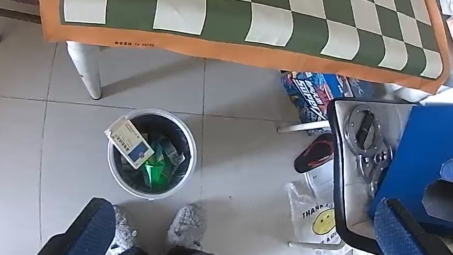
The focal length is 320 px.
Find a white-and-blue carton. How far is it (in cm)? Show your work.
Position in the image: (131, 142)
Endpoints: (112, 123), (146, 161)
Apparent size = sqrt((146 - 112)**2 + (161 - 123)**2) = 51 px
Actual size ~ 13.5 cm
Distance from the camera = focal length * actual size / apparent size = 320 * 13.5 / 51 = 84.7 cm
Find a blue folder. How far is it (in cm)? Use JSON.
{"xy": [441, 150], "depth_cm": 81.7}
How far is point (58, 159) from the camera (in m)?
0.940
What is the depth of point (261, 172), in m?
1.210
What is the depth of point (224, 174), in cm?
115.5
